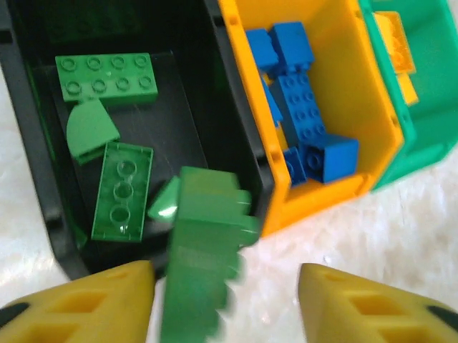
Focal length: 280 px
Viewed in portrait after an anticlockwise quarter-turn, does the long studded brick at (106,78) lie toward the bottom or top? bottom
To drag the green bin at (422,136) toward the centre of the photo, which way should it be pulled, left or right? left
